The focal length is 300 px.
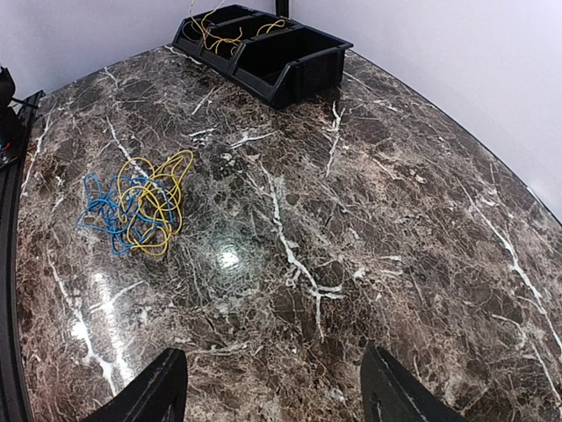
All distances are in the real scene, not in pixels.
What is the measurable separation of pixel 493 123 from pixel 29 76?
1027 millimetres

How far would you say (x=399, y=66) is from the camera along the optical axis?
52.8 cm

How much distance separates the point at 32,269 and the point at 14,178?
0.225 m

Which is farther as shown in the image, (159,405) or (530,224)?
(530,224)

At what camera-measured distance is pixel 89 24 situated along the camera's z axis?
1.789 feet

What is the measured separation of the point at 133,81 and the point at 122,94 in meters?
0.051

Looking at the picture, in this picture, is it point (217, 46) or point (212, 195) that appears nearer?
point (212, 195)

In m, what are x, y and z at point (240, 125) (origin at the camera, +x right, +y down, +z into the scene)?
(-0.048, -0.127, 0.430)

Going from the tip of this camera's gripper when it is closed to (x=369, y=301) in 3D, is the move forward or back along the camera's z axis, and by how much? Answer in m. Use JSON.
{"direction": "forward", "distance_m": 0.177}

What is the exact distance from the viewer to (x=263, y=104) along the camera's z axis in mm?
462

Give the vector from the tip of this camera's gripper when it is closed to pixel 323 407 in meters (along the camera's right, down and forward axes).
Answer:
(0.042, 0.113, 0.121)

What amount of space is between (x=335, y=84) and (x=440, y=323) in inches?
16.16

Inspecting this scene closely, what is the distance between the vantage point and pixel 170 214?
33.0 centimetres

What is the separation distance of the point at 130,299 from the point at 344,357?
0.215 meters

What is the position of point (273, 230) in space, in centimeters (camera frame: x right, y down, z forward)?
(0.1, 2.0, 32.1)

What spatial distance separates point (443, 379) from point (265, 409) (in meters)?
0.164

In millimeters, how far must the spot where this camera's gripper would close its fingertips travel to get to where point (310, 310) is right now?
182

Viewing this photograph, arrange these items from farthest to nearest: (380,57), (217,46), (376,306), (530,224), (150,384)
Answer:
1. (380,57)
2. (217,46)
3. (530,224)
4. (376,306)
5. (150,384)

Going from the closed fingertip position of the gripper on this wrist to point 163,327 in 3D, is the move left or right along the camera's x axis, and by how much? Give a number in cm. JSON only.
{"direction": "left", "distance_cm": 10.4}

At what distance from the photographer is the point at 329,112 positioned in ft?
1.461

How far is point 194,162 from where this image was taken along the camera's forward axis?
38.7cm

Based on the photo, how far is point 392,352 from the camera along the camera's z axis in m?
0.239

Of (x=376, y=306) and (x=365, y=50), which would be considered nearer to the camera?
(x=376, y=306)

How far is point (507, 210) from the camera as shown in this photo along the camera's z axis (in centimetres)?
32.7

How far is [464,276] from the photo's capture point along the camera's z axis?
278mm

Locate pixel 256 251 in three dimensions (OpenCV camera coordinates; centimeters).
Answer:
(-1.6, 4.1, 30.7)

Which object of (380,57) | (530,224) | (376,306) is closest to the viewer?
(376,306)
